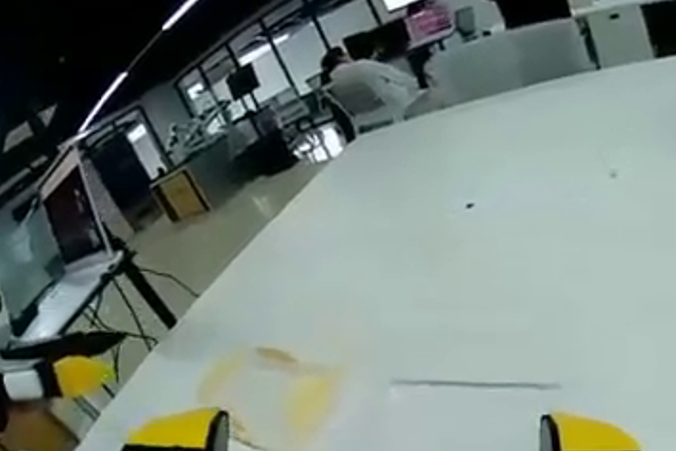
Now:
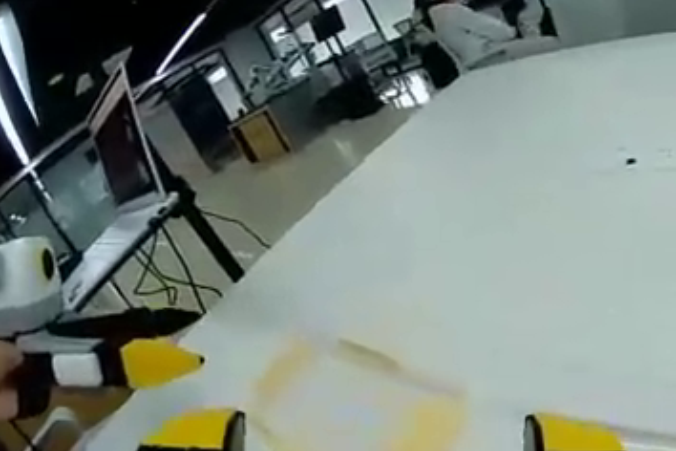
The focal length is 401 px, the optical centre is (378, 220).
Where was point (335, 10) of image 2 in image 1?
[249, 67]
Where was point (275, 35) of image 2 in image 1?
[193, 92]
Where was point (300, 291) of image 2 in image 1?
[226, 323]
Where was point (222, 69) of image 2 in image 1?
[141, 127]
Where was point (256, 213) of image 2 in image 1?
[184, 267]
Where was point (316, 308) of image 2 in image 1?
[238, 334]
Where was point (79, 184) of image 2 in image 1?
[6, 244]
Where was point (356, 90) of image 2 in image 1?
[271, 146]
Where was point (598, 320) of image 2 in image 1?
[426, 318]
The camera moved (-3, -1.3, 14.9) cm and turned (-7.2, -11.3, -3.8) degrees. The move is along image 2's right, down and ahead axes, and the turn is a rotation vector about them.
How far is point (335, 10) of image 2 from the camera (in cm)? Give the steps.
Match in image 1: (249, 67)
Lens distortion: too large to triangulate
Estimated depth ≈ 384.4 cm
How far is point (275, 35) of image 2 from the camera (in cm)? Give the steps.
Match in image 1: (193, 92)
Lens distortion: too large to triangulate
Estimated depth ≈ 507.0 cm
